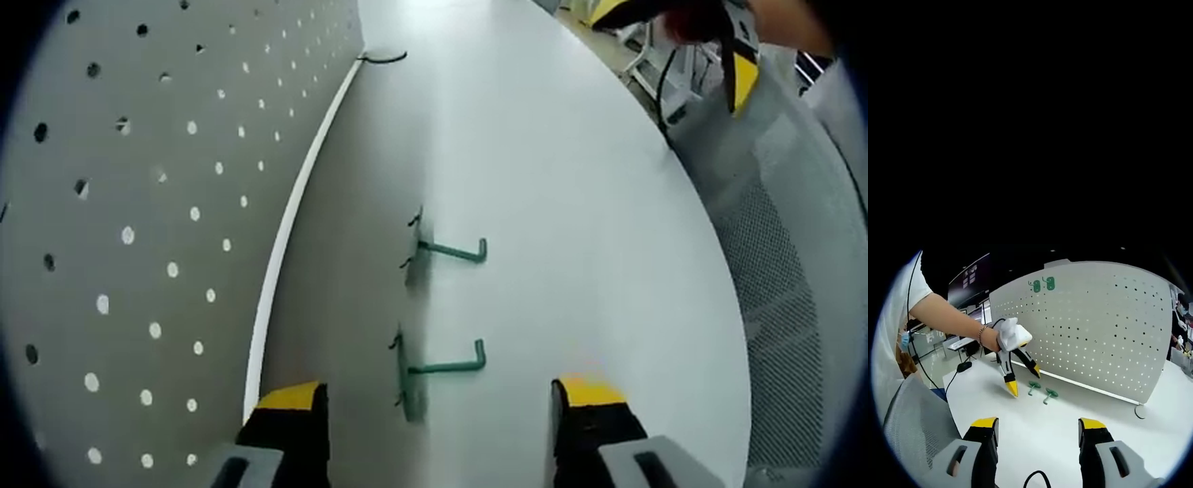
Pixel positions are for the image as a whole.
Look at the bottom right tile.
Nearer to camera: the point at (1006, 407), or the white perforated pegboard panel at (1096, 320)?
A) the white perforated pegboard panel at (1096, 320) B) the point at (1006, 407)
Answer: A
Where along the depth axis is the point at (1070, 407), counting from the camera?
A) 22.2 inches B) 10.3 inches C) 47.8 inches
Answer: B
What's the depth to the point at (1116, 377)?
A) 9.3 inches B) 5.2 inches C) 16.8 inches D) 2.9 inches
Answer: A
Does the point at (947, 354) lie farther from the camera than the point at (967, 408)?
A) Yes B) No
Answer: A
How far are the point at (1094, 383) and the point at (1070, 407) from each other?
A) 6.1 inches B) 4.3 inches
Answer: B
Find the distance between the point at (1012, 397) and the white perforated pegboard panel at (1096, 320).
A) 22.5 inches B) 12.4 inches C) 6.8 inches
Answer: B
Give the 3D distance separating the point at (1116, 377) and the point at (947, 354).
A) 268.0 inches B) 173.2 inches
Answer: B
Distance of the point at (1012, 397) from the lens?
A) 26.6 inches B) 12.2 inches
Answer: B
